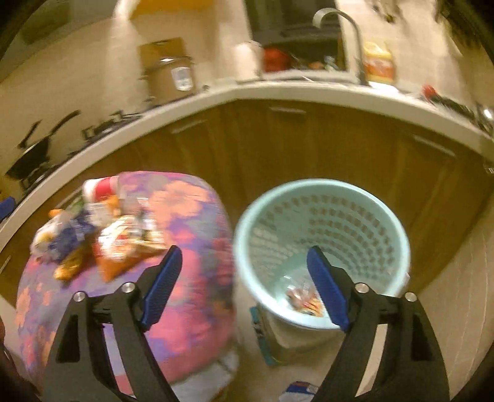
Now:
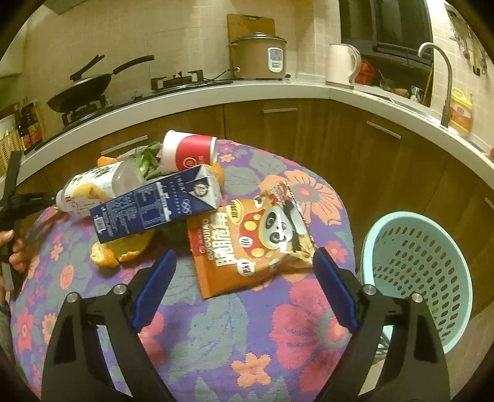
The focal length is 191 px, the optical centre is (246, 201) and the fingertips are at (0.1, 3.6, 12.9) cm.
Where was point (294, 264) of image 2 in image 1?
[147, 250]
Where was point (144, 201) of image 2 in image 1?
[69, 233]
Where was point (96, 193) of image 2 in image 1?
[49, 236]
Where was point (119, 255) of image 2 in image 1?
[68, 270]
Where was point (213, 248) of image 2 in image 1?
[104, 250]
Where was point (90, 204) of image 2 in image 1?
[49, 245]
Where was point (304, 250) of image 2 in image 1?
[150, 240]
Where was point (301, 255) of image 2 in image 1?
[148, 243]
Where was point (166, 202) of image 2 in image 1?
[80, 230]
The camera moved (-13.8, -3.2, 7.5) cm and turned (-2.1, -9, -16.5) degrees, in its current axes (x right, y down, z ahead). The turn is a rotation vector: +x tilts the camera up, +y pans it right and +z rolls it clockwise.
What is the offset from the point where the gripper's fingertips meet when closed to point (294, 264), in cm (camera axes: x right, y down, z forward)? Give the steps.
Match in image 1: (147, 250)
Lens distortion: too large to triangulate
Depth ≈ 14.8 cm
Right of the camera ≈ 4.0 cm
Down from the camera ≈ 5.2 cm
Offset = (right, down, depth) - fingertips = (4.0, 5.2, 14.8) - (0.1, 3.6, 12.9) = (3.9, 1.6, 1.9) cm
Between the fingers? no
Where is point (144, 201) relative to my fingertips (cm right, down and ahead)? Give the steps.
Match in image 1: (69, 233)
Lens distortion: too large to triangulate
Depth ≈ 14.7 cm
Right of the camera ≈ -8.7 cm
Down from the camera ≈ 0.0 cm
Offset = (right, down, depth) - fingertips = (-8.7, 0.0, 14.7) - (0.1, 3.6, 12.9) = (-8.8, -3.6, 1.8) cm
Between the fingers? no
